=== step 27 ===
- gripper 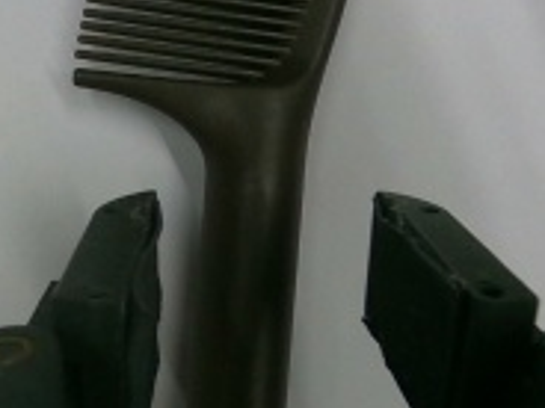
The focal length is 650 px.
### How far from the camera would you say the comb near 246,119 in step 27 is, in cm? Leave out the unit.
12

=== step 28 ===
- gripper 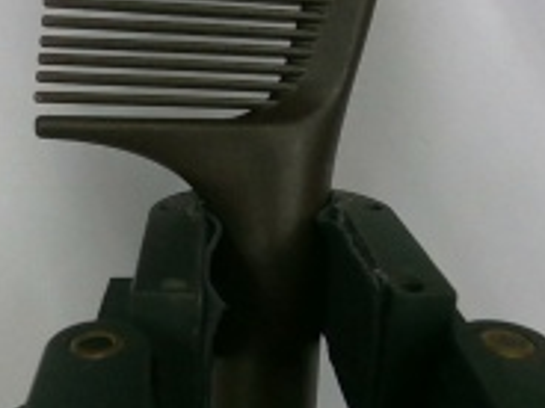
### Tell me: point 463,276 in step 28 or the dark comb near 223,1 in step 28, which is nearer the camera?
dark comb near 223,1 in step 28

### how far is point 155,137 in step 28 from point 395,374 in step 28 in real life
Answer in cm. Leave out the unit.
5

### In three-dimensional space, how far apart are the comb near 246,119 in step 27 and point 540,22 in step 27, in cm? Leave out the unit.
8

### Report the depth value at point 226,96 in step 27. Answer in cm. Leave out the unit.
12

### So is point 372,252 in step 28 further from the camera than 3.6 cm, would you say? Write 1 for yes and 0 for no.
1

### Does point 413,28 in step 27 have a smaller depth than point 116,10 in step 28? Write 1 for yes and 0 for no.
0

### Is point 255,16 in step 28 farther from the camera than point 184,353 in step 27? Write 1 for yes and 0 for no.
0

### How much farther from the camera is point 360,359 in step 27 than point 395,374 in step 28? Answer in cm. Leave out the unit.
7

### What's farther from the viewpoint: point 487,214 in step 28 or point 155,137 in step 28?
point 487,214 in step 28

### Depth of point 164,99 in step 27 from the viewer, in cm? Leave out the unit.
12

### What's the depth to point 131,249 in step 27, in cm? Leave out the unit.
8

